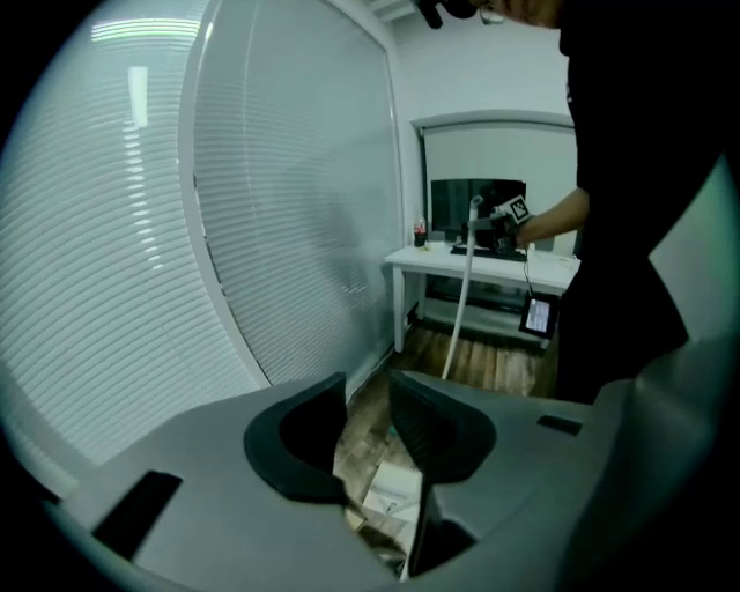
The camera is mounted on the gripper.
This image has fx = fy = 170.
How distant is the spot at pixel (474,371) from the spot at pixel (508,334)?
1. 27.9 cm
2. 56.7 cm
2
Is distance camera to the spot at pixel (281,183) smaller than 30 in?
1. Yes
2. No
1
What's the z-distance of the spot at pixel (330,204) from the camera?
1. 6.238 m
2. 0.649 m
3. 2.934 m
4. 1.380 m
2
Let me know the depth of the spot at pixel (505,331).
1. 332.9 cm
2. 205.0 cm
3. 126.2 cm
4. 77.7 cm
3
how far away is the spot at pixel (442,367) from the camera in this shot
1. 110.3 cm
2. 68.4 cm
1
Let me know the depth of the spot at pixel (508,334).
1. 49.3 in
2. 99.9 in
1
